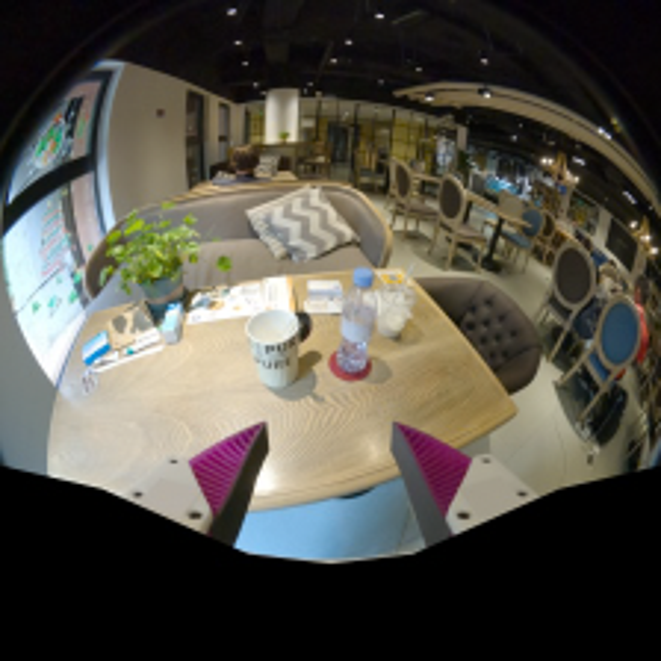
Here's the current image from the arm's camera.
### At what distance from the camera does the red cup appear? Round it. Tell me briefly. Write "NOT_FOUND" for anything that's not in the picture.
NOT_FOUND

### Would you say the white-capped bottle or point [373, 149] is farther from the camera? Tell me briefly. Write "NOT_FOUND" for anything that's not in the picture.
NOT_FOUND

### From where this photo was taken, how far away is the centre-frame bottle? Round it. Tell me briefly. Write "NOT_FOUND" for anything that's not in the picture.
It's 42 cm away.

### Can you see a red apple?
no

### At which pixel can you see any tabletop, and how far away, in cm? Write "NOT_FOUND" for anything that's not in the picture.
[178, 414], 41 cm

